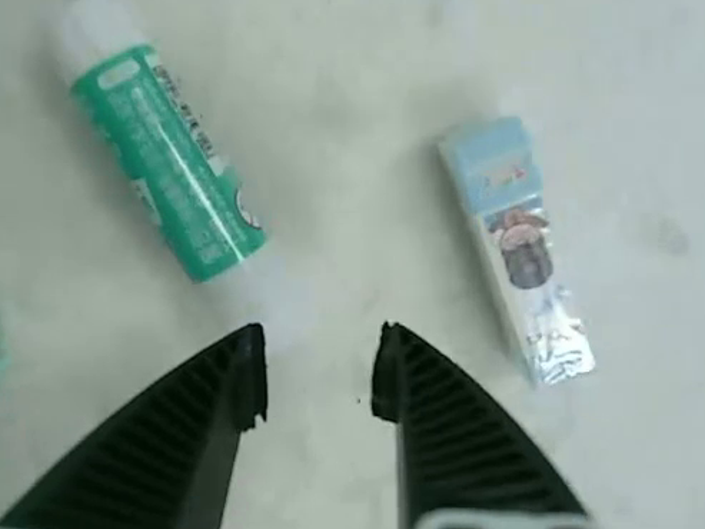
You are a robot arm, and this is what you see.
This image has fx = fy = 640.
Planning a pinch grasp on the green glue stick seen at column 165, row 155: how wide is it, in cm?
=> 1.8 centimeters
How far from the camera would you say the green glue stick seen at column 165, row 155 is, in cm?
=> 12.7 centimeters
What's the z-distance of the eraser seen at column 512, row 249 from the camera, in cm?
=> 13.3 centimeters
What is the distance between the eraser seen at column 512, row 249 and the green glue stick seen at column 165, row 155, measured point to point, in cm?
=> 7.3 centimeters
Determine the length of the green glue stick seen at column 165, row 155. In cm, please.
=> 8.1 centimeters
